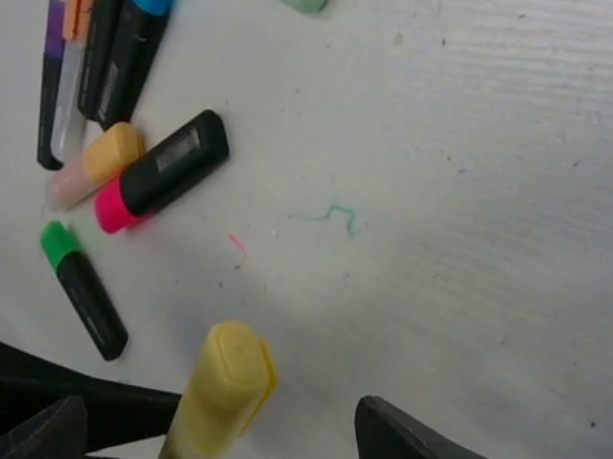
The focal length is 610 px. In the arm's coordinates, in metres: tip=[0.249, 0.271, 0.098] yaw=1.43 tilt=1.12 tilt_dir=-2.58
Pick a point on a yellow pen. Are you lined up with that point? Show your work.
Yellow pen: pixel (216, 398)
Going straight down, the gripper lands at: (243, 377)
Offset right in the image ≈ -0.008 m
Offset up in the image ≈ -0.006 m
Image right, in the arm's axes = (cos(yaw), sin(yaw)) = (cos(1.43), sin(1.43)) = (0.140, 0.990)
Image up, in the arm's axes = (-sin(yaw), cos(yaw)) = (-0.990, 0.140)
Move = offset right · image right + offset up · image up = -0.008 · (0.140, 0.990) + (-0.006) · (-0.990, 0.140) = (0.005, -0.009) m
Target = tip + move = (0.249, 0.271) + (0.005, -0.009) = (0.254, 0.262) m
Distance to move = √(0.005² + (-0.009)²) = 0.010 m
Lined up (within 0.02 m)? 0.010 < 0.02, so yes
